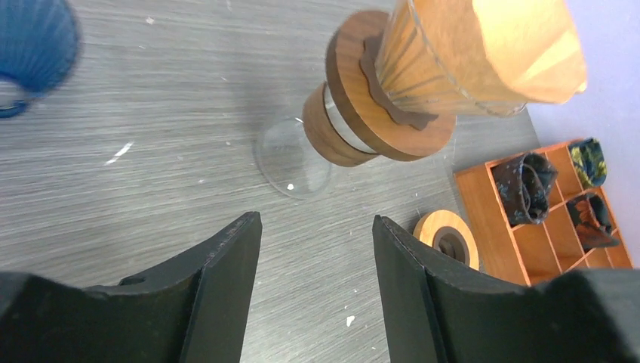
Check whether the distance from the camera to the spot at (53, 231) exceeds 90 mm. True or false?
true
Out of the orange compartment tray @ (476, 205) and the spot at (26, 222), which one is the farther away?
the orange compartment tray @ (476, 205)
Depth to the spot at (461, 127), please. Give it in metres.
I'd estimate 0.482 m.
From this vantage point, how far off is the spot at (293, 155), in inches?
Depth: 12.5 in.
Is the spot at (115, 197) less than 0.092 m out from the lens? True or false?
false
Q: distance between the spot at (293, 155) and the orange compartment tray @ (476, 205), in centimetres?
About 25.6 cm.
